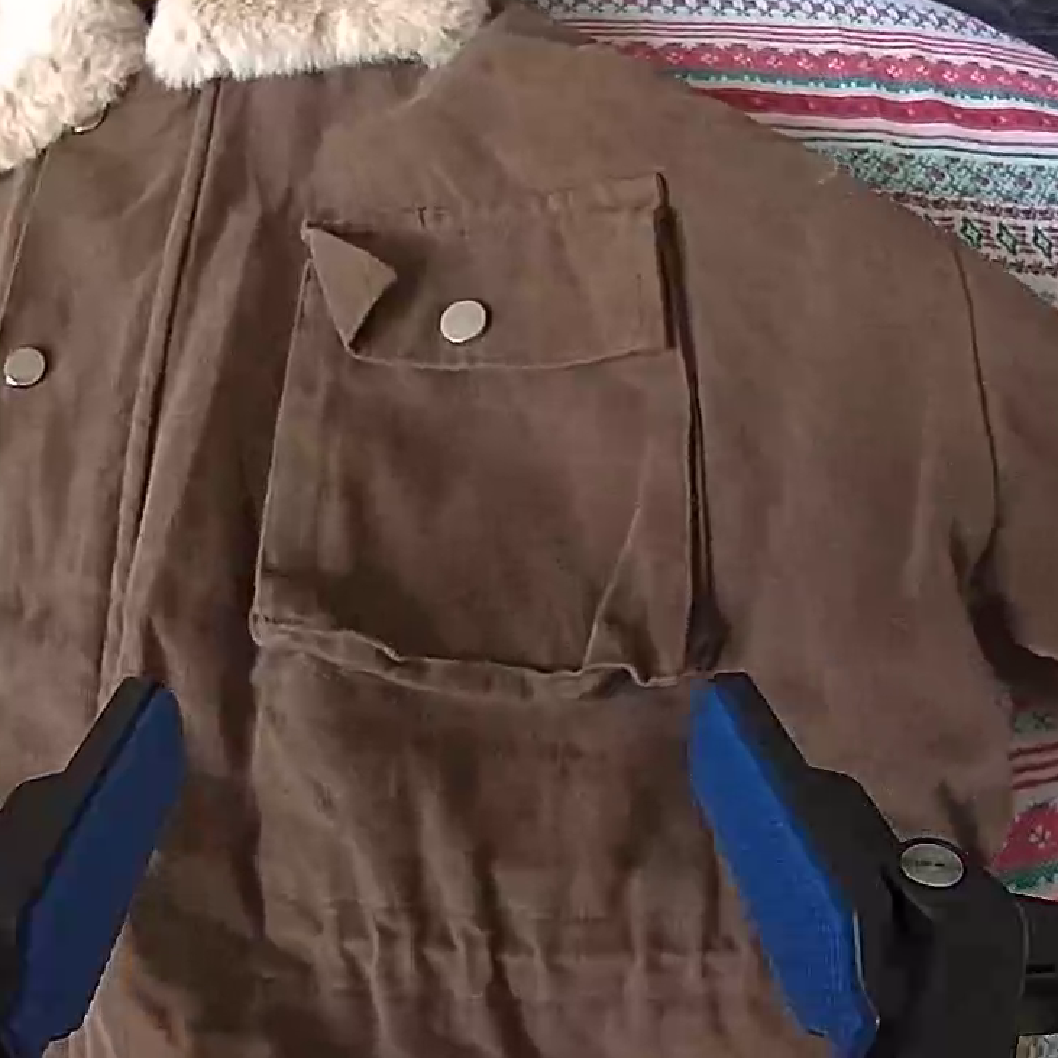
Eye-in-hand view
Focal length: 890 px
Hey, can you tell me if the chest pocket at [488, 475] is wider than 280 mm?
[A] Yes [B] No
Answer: B
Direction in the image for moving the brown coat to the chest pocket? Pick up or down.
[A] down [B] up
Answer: B
